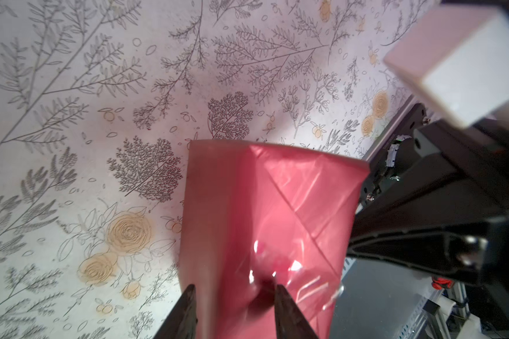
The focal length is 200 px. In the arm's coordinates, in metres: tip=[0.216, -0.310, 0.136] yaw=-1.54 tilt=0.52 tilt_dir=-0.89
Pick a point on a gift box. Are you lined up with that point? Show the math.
Gift box: pixel (271, 198)
Where the gripper would land: (235, 296)
Error right in the image ≈ 0.016 m
Error up in the image ≈ 0.045 m
Image right, in the arm's axes = (cos(yaw), sin(yaw)) = (cos(-1.54), sin(-1.54)) = (0.031, -1.000)
Image up, in the arm's axes = (-sin(yaw), cos(yaw)) = (1.000, 0.031)
Move = error right · image right + error up · image up = 0.016 · (0.031, -1.000) + 0.045 · (1.000, 0.031) = (0.045, -0.015) m
Goal = tip + move = (0.216, -0.310) + (0.045, -0.015) = (0.261, -0.325) m
Length of the move = √(0.045² + (-0.015)²) = 0.047 m
Lined up (within 0.02 m)? 0.047 ≥ 0.02, so no
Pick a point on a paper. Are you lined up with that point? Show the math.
Paper: pixel (100, 81)
Where the gripper would land: (235, 296)
Error right in the image ≈ -0.063 m
Error up in the image ≈ 0.116 m
Image right, in the arm's axes = (cos(yaw), sin(yaw)) = (cos(-1.54), sin(-1.54)) = (0.031, -1.000)
Image up, in the arm's axes = (-sin(yaw), cos(yaw)) = (1.000, 0.031)
Move = error right · image right + error up · image up = -0.063 · (0.031, -1.000) + 0.116 · (1.000, 0.031) = (0.114, 0.067) m
Goal = tip + move = (0.216, -0.310) + (0.114, 0.067) = (0.330, -0.243) m
Length of the move = √(0.114² + 0.067²) = 0.132 m
Lined up (within 0.02 m)? 0.132 ≥ 0.02, so no
